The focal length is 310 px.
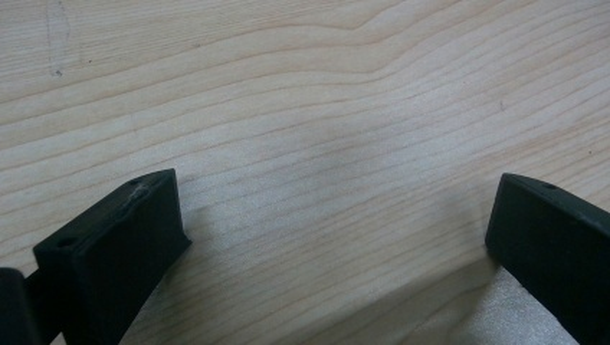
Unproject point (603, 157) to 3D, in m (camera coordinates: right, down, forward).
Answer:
(0.106, -0.005, 0.109)

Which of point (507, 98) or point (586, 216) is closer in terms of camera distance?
point (586, 216)

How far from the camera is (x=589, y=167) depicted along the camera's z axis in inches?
4.23

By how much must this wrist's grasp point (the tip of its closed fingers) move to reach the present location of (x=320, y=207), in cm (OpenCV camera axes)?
(-0.5, 0.5, -1.0)

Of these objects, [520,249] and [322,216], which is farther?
[322,216]

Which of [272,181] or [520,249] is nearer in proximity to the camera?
[520,249]

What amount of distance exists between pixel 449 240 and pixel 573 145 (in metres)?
0.061

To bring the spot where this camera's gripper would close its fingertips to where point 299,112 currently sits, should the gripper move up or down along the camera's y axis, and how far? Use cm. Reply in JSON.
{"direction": "up", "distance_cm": 2.9}

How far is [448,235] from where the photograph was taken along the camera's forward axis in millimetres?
98

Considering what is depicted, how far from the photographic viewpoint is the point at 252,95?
0.393 feet

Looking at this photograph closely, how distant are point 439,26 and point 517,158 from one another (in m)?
0.066

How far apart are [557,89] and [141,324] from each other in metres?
0.167

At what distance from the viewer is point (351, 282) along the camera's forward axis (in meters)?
0.093

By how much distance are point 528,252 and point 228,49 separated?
0.123 m

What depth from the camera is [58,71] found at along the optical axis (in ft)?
0.406

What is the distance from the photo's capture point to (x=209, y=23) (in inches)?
5.29

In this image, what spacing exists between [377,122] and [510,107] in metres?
0.052

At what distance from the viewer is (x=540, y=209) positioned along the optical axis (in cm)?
6.9

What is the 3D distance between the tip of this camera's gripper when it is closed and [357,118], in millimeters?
28

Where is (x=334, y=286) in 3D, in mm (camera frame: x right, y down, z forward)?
(9, 34, 92)

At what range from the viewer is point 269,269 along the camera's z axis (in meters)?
0.094

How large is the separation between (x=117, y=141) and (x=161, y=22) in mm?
60

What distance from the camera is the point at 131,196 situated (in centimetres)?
6.8

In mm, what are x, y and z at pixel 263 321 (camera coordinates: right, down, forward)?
(-11, 43, 88)

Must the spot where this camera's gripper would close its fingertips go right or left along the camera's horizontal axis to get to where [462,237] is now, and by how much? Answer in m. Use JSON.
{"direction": "right", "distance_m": 0.039}

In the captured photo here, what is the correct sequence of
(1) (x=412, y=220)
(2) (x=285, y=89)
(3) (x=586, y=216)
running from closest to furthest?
(3) (x=586, y=216) → (1) (x=412, y=220) → (2) (x=285, y=89)

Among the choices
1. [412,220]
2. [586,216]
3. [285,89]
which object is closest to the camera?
[586,216]
